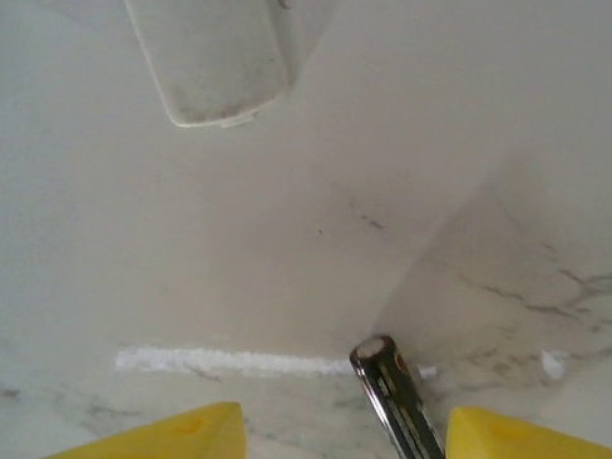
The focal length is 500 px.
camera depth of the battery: 10.1cm
